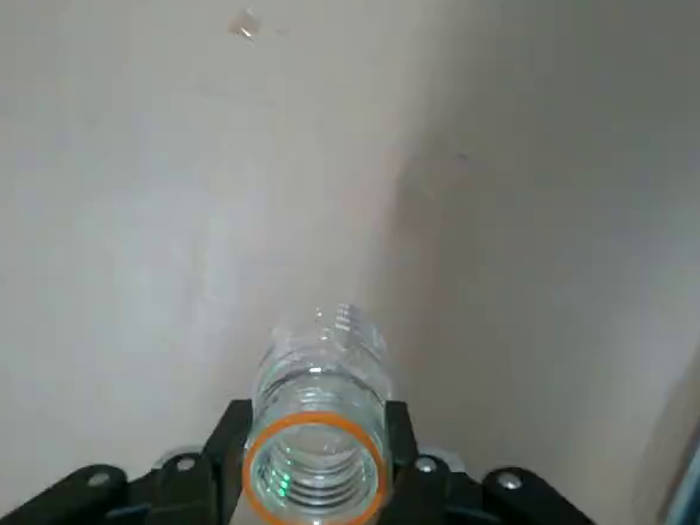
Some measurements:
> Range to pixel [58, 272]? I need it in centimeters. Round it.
37 cm.
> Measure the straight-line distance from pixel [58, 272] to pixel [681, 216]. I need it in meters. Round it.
0.48 m.
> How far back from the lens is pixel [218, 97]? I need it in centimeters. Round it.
34 cm.
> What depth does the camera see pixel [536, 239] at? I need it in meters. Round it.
0.35 m.
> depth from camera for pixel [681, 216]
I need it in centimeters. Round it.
35 cm.
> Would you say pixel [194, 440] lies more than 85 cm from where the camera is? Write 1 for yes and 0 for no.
0
